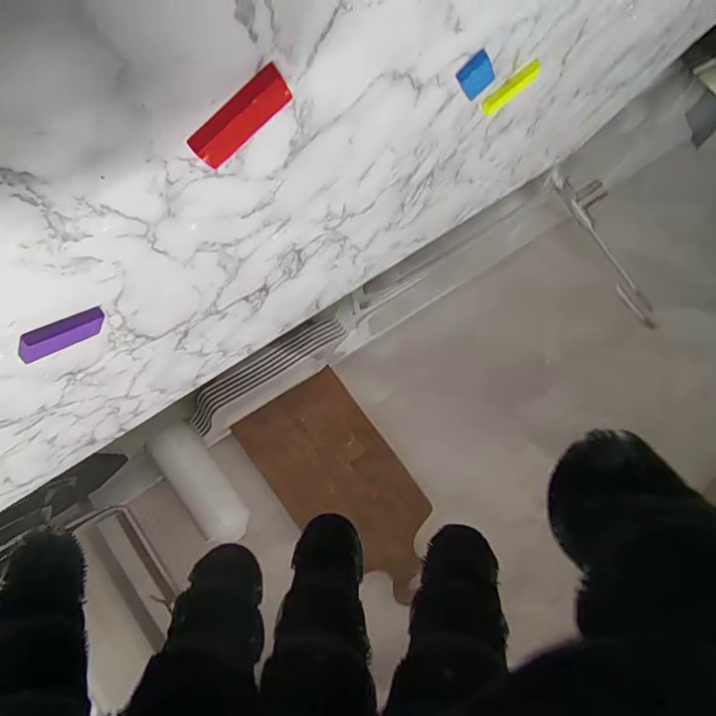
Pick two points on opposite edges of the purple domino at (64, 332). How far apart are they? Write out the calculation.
Real size: about 4.5 cm
Edges: (18, 352), (104, 315)
Size in the image = sqrt((104 - 18)^2 + (352 - 315)^2) = 94 px
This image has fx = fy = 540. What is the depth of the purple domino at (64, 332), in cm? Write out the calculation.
Depth = focal length * real size / size in the image = 540 * 4.5 / 94 = 25.9 cm
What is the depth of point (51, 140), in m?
0.167
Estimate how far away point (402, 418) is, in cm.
74.9
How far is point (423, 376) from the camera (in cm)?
77.8
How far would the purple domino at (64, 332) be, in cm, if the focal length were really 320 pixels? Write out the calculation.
Depth = focal length * real size / size in the image = 320 * 4.5 / 94 = 15.3 cm
